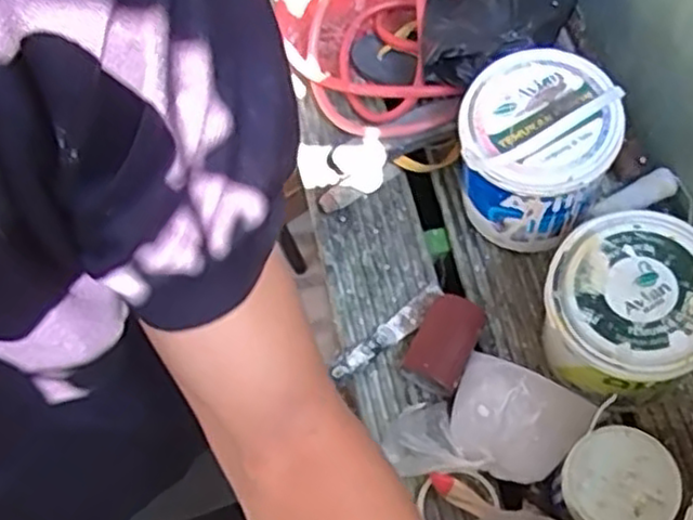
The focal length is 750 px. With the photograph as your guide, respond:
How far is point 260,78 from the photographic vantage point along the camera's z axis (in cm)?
25.7

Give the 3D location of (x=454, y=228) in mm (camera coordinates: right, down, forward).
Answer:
(148, -44, 1026)

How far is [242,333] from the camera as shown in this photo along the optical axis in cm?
29.3

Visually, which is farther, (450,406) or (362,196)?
(362,196)

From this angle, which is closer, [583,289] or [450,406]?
[583,289]

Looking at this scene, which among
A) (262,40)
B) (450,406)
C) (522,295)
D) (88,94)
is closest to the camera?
(88,94)

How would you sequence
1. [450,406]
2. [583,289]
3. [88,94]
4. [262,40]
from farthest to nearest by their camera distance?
[450,406] > [583,289] > [262,40] > [88,94]

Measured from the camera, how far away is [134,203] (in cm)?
24.2

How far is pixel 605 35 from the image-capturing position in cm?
102.1

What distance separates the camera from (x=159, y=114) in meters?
0.22

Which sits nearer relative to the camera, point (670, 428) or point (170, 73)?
point (170, 73)

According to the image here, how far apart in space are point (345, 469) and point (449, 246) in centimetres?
71.5

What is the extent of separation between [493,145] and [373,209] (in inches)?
9.62

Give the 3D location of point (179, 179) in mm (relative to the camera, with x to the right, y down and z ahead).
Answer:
(-53, -26, 241)

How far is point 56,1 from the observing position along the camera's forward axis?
0.18m

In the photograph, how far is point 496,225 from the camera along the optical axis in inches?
37.31

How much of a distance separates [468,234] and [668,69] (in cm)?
31.9

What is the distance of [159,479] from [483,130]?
1.681 feet

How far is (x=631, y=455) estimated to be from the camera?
0.73m

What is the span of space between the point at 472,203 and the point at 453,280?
10.8 cm

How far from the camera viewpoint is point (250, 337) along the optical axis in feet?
0.97

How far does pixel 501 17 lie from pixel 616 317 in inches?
15.69

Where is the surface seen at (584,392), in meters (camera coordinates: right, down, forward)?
(0.276, 0.154, 0.865)
